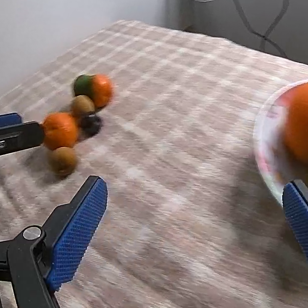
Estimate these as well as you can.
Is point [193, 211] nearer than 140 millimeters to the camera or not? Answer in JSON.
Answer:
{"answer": false}
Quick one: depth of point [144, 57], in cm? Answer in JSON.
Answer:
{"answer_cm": 36.2}
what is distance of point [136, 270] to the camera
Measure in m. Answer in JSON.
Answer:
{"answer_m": 0.172}
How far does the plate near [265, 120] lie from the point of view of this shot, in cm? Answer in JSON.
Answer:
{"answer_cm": 19.8}
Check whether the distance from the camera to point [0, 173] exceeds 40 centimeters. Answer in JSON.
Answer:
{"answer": false}
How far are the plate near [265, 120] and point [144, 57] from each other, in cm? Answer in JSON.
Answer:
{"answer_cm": 22.7}
